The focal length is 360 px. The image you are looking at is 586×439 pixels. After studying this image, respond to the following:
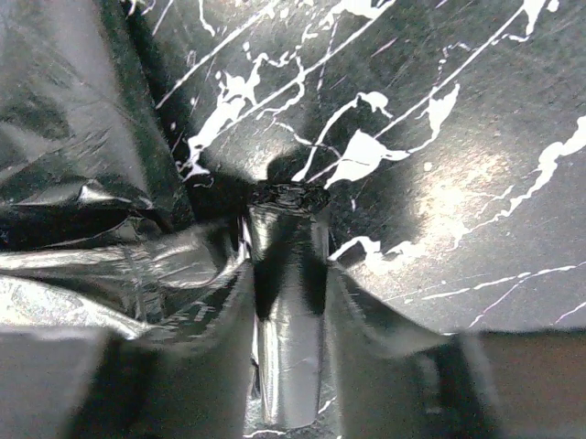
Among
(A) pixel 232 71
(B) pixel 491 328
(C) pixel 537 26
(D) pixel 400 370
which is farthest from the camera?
(B) pixel 491 328

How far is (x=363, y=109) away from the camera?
11.7 centimetres

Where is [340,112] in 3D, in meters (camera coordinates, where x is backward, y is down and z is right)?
(-0.119, -0.037, 0.014)

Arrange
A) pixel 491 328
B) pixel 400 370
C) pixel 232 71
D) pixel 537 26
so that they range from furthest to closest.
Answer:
pixel 491 328 → pixel 232 71 → pixel 537 26 → pixel 400 370

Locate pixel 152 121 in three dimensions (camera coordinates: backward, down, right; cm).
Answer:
(-13.0, -3.7, -5.2)

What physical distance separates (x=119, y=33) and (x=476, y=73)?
113mm

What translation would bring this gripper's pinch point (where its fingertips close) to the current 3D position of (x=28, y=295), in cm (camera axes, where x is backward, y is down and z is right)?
(-6.5, 2.4, -16.0)

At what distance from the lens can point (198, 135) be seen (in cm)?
13.5

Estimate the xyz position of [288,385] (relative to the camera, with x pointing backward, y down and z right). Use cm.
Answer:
(-15.2, 6.9, -0.3)

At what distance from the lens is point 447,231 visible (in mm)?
132

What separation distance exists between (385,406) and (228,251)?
4.08 inches

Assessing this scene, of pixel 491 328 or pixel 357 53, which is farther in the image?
pixel 491 328

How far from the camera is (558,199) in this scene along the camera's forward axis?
0.384 feet

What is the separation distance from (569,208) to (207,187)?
13.0 cm

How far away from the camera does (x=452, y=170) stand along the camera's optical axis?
0.120m

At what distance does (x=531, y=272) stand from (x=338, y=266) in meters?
0.072

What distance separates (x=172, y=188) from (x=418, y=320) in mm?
118

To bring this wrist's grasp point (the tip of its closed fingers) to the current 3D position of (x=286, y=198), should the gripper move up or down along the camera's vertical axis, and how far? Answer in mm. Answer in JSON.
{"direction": "up", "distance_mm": 28}

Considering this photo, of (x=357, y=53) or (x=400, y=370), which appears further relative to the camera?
(x=357, y=53)

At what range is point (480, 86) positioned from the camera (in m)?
0.106

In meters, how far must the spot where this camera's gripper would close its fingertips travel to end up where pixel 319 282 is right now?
0.022

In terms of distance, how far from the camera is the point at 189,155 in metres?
0.140

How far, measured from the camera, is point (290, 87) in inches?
4.65

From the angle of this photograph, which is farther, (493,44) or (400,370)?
(493,44)

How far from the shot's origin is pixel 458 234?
13.2 centimetres

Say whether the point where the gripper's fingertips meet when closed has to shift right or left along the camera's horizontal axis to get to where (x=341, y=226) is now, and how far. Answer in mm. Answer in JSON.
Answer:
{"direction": "right", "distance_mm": 19}

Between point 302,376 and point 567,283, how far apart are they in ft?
0.356
